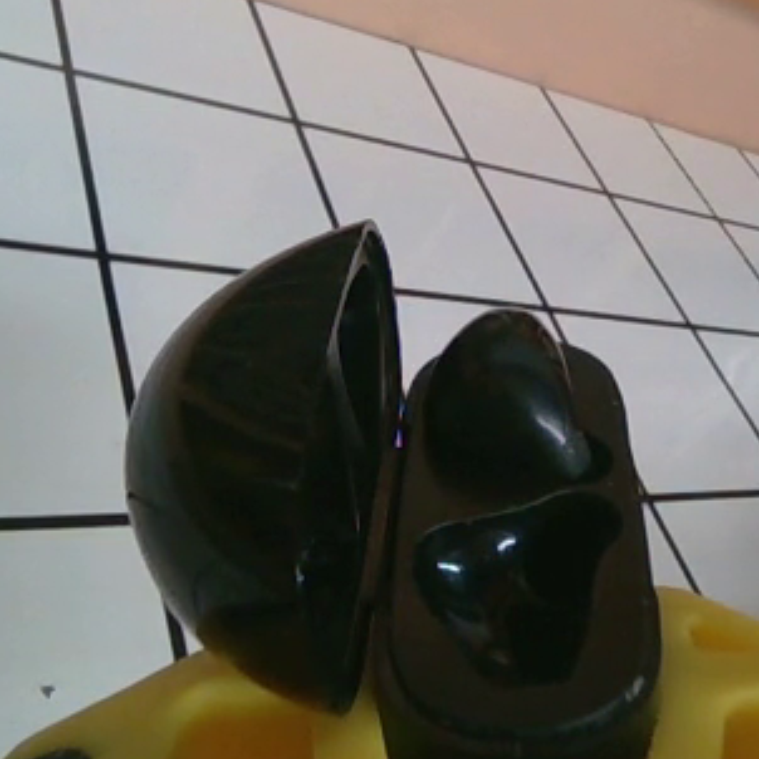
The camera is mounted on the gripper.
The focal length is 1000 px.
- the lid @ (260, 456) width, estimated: 2 cm
